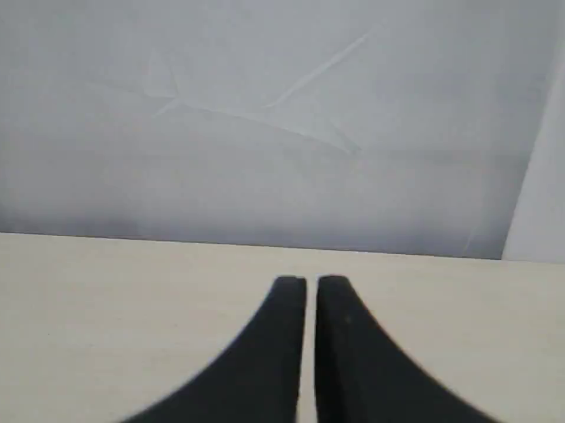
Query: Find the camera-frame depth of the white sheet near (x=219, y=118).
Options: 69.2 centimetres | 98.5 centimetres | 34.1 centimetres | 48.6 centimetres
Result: 69.2 centimetres
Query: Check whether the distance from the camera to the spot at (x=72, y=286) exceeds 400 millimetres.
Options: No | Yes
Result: Yes
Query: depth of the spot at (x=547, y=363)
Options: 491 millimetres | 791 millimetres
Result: 491 millimetres
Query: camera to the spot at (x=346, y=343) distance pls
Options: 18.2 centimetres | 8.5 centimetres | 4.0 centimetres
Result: 8.5 centimetres
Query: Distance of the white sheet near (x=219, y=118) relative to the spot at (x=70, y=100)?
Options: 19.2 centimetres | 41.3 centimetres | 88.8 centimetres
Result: 19.2 centimetres
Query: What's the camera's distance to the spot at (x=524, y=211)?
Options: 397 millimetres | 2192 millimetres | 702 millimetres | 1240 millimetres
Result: 702 millimetres
